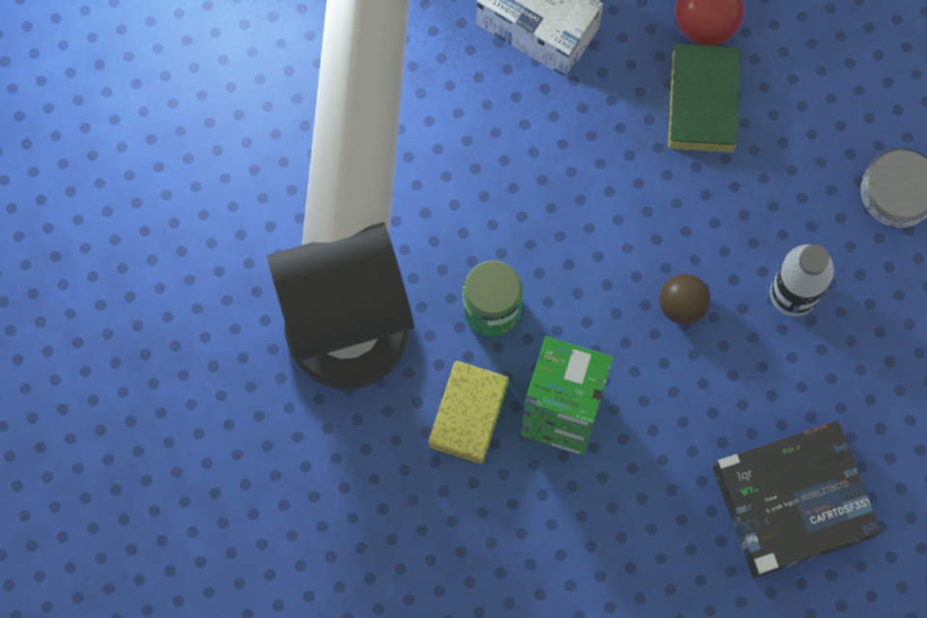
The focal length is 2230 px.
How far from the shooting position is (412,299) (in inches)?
97.55

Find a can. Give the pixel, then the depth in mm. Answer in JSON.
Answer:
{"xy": [896, 187], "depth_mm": 2469}

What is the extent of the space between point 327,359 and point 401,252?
155 millimetres

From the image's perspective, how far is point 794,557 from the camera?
235.9cm

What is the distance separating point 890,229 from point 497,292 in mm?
463

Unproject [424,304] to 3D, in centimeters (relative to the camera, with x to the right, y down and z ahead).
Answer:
(-4.3, -0.5, 247.6)

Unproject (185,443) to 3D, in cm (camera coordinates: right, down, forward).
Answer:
(-30.4, 14.8, 244.2)

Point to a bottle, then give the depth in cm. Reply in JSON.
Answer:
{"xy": [801, 280], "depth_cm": 235.5}

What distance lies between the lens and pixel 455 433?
2.403 m

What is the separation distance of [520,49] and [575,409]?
1.621 feet

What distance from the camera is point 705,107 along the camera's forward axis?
8.180ft

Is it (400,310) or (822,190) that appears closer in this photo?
(400,310)

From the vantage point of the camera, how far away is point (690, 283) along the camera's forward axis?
242.5cm

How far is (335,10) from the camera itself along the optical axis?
2135 mm

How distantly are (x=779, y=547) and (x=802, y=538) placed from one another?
2.7 cm

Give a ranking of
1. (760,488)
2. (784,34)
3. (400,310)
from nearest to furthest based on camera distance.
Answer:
(400,310)
(760,488)
(784,34)

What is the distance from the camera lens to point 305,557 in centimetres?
241.3

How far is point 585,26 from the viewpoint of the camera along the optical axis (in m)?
2.469

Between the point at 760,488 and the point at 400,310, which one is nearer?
the point at 400,310
